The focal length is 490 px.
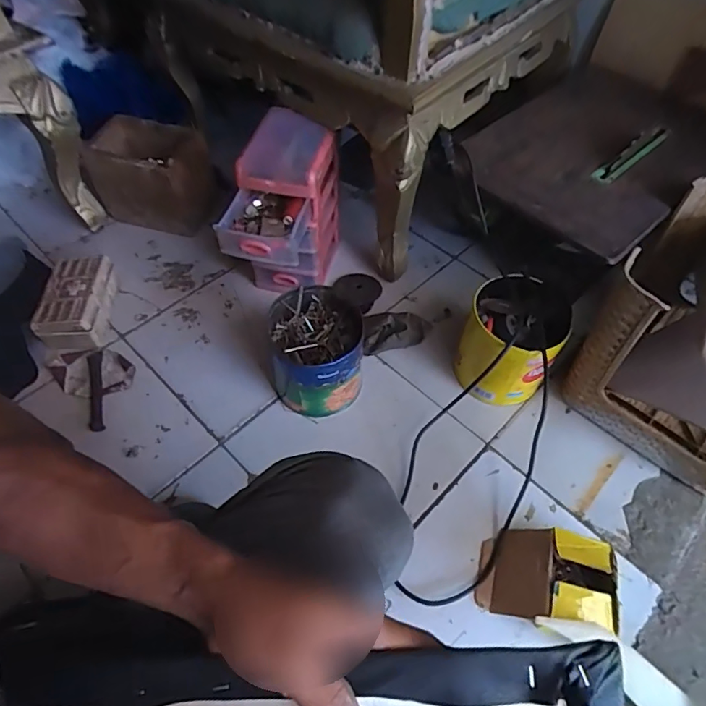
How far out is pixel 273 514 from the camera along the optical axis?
15.37 inches

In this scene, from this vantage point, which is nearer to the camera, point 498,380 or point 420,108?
point 420,108

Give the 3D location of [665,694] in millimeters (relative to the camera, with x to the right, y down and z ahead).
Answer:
(363, 397, 574)

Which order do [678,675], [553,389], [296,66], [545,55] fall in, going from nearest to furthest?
[678,675]
[296,66]
[553,389]
[545,55]

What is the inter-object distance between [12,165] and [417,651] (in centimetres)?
116.4

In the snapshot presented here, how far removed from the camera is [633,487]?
0.741 metres

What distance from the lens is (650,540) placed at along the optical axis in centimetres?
69.7

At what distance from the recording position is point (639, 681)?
576mm

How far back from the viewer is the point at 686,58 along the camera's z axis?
90.9cm

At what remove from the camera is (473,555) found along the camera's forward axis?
683 mm

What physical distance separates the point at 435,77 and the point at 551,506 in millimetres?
632

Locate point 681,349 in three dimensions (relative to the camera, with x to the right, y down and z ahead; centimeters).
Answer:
(49.2, -0.5, 73.9)

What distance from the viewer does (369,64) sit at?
0.688 m

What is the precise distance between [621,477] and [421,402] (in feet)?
1.054

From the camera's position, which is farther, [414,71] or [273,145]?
[273,145]

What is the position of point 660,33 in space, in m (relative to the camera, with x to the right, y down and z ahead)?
(0.595, -0.617, 0.955)

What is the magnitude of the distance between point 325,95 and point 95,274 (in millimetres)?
479

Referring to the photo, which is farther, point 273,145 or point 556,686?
point 273,145

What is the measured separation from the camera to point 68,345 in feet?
2.768

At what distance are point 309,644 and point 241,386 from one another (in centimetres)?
58.4

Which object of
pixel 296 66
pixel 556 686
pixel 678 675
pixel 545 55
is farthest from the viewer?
pixel 545 55

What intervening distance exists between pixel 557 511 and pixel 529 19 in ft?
2.641

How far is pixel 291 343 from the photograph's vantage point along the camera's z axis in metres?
0.734
